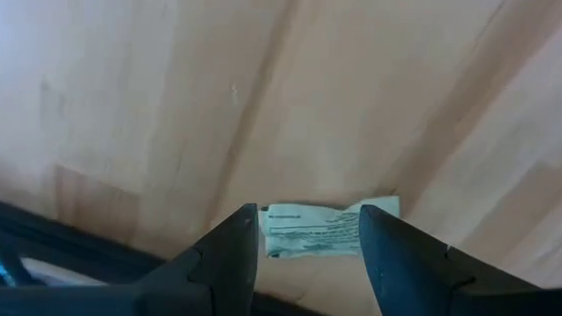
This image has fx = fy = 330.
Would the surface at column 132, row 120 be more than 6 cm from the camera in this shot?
Yes

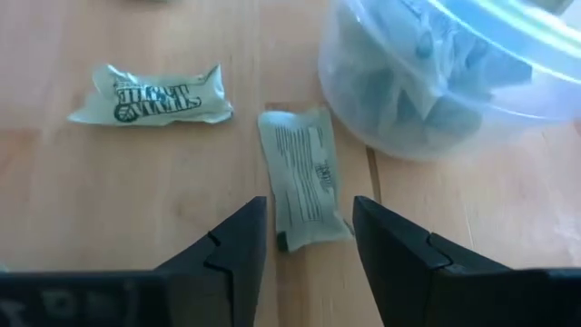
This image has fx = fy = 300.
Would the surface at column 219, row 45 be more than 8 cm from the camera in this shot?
Yes

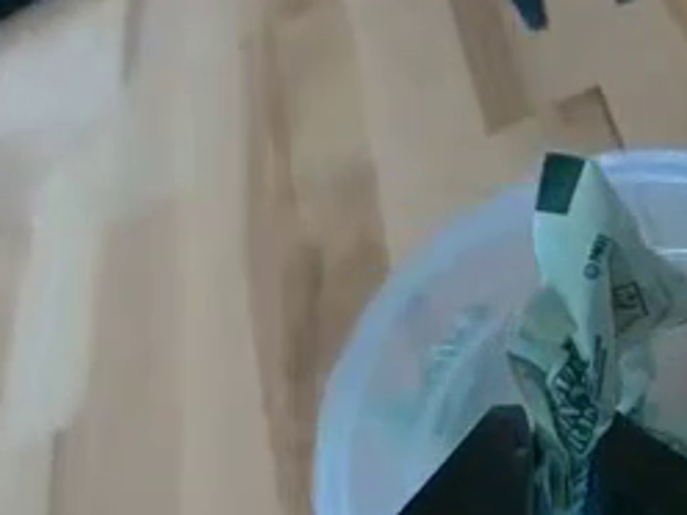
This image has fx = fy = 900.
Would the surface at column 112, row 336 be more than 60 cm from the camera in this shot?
No

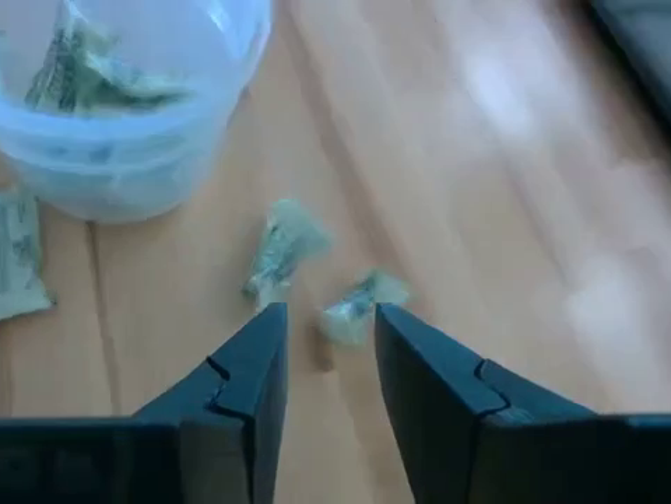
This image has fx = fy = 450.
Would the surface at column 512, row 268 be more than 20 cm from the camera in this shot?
Yes

